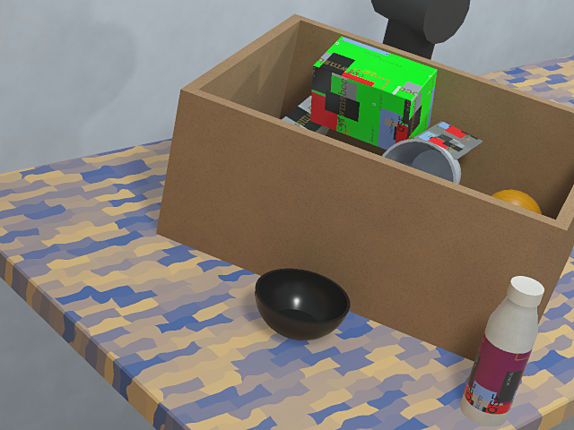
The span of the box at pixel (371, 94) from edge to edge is 14 centimeters.
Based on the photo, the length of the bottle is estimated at 15 centimeters.
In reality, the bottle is 4 centimeters wide.
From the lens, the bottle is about 108 centimeters away.
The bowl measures 9 centimeters across.
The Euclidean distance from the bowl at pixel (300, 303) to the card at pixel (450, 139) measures 28 centimeters.
